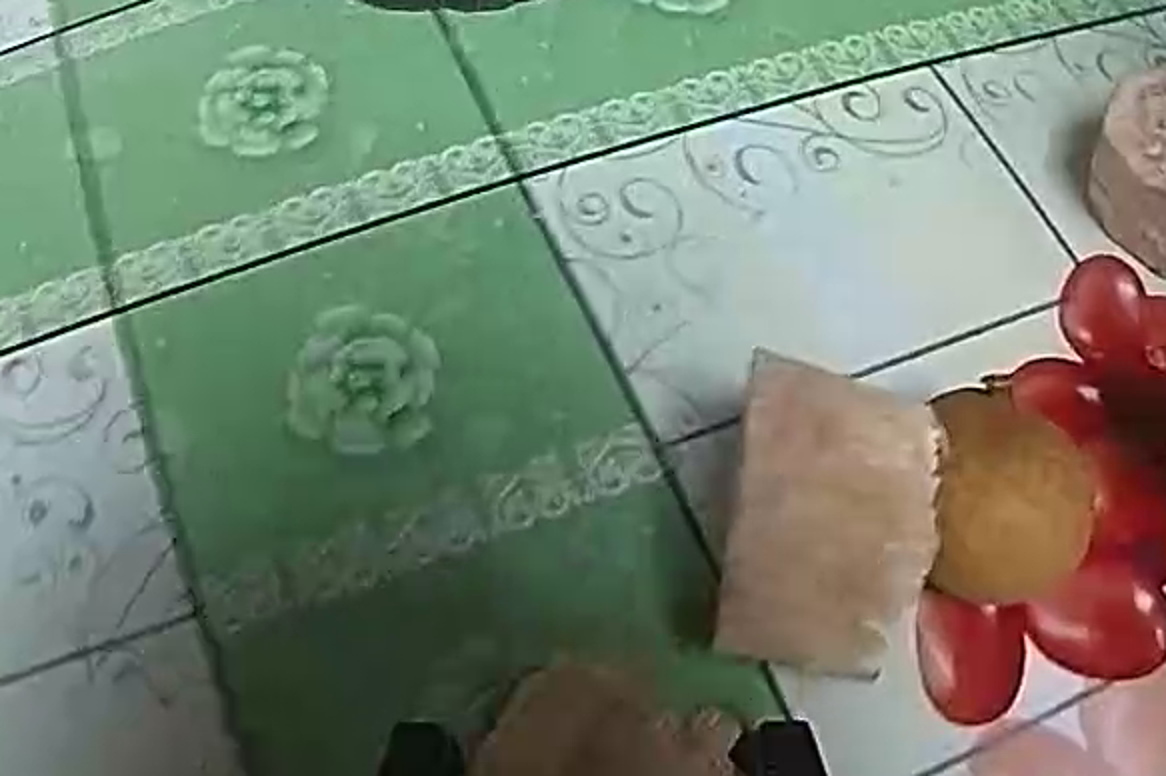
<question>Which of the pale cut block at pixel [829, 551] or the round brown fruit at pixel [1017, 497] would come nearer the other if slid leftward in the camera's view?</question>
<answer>the round brown fruit</answer>
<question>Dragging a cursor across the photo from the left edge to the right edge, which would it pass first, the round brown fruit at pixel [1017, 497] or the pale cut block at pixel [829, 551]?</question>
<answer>the pale cut block</answer>
